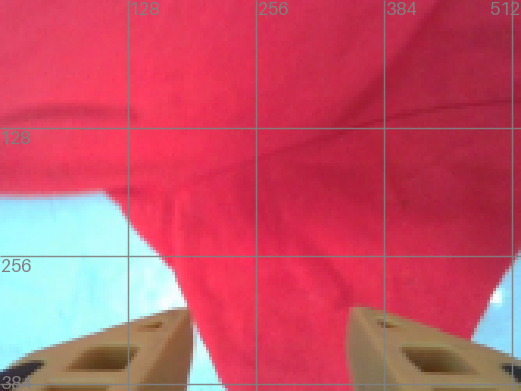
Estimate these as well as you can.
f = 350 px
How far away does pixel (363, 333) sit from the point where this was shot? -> roughly 8.1 cm
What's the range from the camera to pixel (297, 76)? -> roughly 15.4 cm
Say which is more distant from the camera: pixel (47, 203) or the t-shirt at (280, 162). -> pixel (47, 203)
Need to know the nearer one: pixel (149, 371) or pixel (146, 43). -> pixel (149, 371)
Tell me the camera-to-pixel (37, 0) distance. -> roughly 19.1 cm
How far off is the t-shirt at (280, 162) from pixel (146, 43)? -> roughly 9.0 cm
